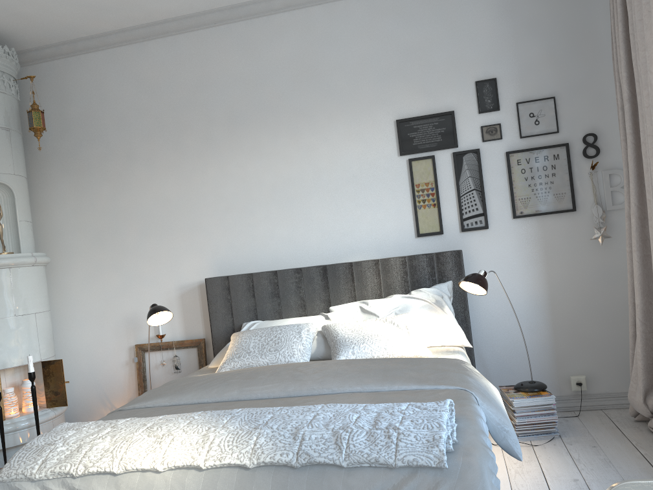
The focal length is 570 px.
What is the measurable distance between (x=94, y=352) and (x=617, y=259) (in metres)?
3.58

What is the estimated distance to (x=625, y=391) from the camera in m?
3.43

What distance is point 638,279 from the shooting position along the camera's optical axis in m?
2.96

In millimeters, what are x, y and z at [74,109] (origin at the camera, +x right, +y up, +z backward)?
(-1835, 988, -4190)

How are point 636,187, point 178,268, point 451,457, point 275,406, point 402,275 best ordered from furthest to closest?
1. point 178,268
2. point 402,275
3. point 636,187
4. point 275,406
5. point 451,457

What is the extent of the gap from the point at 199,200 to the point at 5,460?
197 centimetres

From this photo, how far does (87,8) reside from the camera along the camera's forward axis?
363cm

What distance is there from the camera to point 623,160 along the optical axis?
3.14m

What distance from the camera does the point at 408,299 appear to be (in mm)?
3375

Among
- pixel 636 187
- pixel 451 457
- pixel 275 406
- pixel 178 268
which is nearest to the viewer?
pixel 451 457

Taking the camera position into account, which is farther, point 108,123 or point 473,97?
point 108,123

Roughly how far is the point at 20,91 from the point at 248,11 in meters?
1.85

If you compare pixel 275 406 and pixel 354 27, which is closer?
pixel 275 406

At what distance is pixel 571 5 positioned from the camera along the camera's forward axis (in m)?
3.48

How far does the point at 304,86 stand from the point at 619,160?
2.01 m

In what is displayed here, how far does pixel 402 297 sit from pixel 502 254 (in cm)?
71

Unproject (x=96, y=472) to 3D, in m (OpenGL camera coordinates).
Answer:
(-0.70, -0.69, -1.73)

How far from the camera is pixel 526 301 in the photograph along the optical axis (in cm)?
355

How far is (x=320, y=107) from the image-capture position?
381 cm

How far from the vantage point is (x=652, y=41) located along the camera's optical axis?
2600 mm

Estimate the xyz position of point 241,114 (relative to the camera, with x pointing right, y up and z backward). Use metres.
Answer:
(-0.58, 0.88, -3.92)

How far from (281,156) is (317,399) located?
2.06 metres
